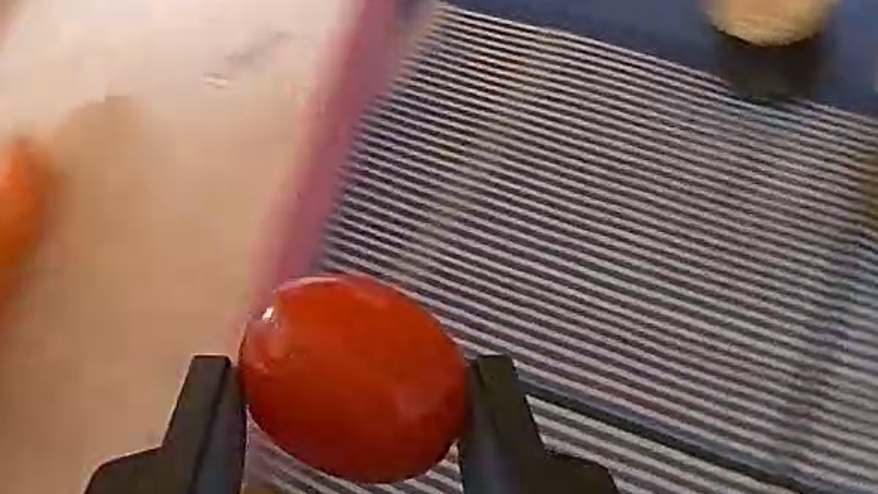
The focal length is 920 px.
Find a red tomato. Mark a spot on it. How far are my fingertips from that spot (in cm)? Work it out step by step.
Where the fingertips would meet: at (356, 386), depth ≈ 12.9 cm
Red tomato: at (355, 383), depth ≈ 11.0 cm
Ahead = object depth − fingertip depth = 11.0 − 12.9 = -1.9 cm
Right of the fingertips ≈ 0.0 cm
Down from the fingertips ≈ -0.6 cm
Distance = √(ahead² + right² + down²) = √((-1.9)² + 0.0² + (-0.6)²) = 2.0 cm
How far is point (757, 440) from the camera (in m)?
0.16
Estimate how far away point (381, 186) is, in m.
0.23
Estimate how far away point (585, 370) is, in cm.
18.3
